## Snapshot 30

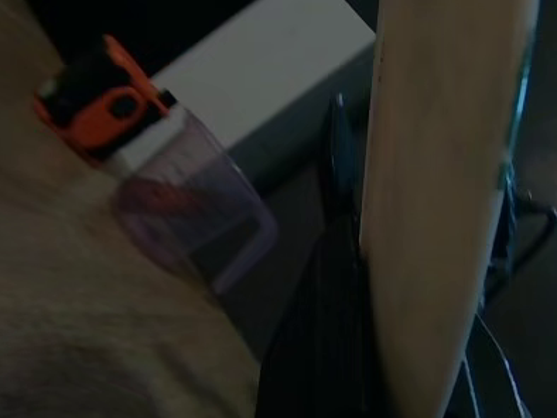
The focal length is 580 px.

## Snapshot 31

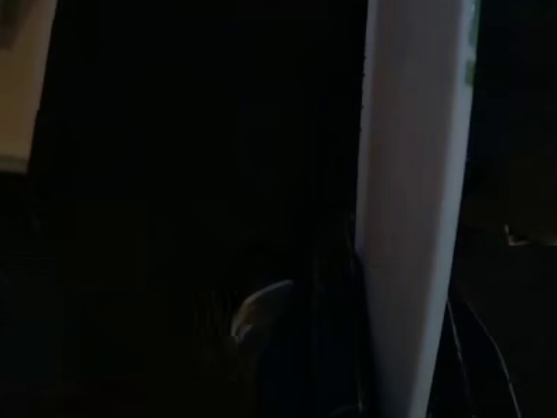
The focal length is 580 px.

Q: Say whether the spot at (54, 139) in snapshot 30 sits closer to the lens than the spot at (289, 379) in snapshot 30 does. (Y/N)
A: N.
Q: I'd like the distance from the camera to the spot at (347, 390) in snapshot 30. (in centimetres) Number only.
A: 6.6
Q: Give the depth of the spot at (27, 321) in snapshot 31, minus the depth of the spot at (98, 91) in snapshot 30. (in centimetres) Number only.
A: 8.2
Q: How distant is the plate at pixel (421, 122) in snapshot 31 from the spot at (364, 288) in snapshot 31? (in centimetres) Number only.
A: 2.8
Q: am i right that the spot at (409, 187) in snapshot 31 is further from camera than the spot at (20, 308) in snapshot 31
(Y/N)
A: N.
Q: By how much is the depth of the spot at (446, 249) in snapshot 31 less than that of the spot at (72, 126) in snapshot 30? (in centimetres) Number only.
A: 43.8
